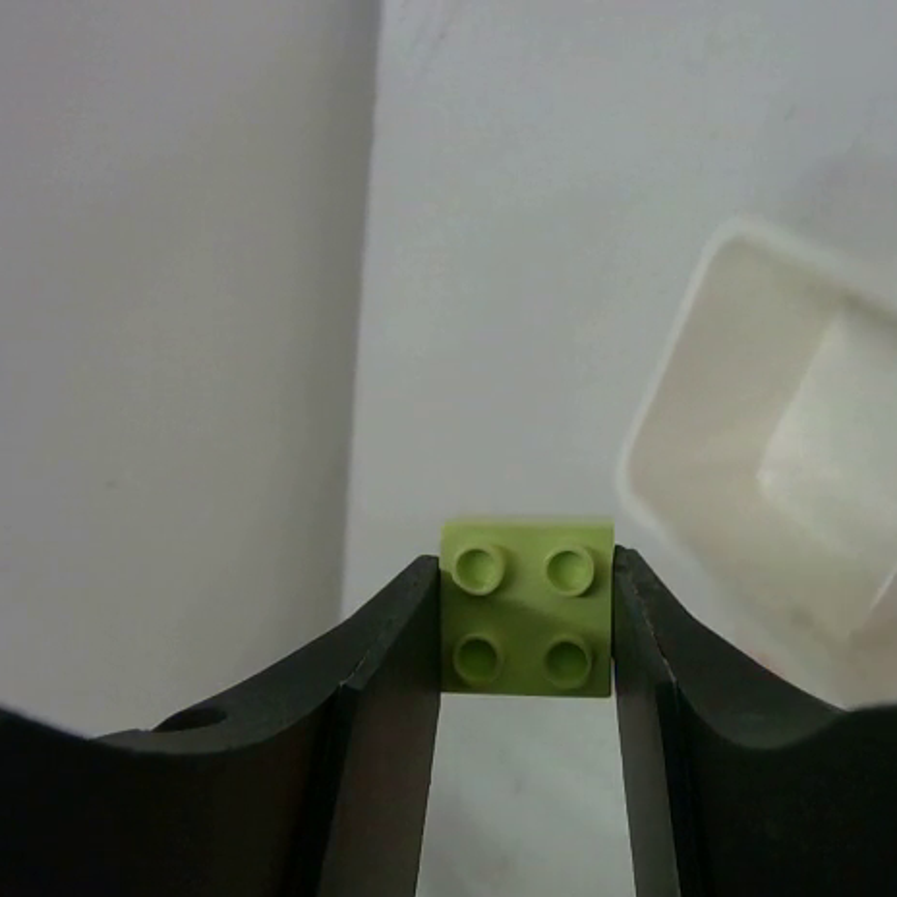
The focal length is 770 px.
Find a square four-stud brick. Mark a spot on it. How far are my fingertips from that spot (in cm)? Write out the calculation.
Where the fingertips would meet: pixel (529, 568), depth ~ 14.9 cm
Square four-stud brick: pixel (526, 635), depth ~ 14.2 cm
Forward = object depth - fingertip depth = 14.2 - 14.9 = -0.7 cm
Right of the fingertips ~ 0.0 cm
Down from the fingertips ~ 1.1 cm
Distance = sqrt(forward**2 + right**2 + down**2) = sqrt((-0.7)**2 + 0.0**2 + 1.1**2) = 1.3 cm
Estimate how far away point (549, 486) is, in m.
0.394
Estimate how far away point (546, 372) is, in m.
0.400
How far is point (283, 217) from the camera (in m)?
0.645
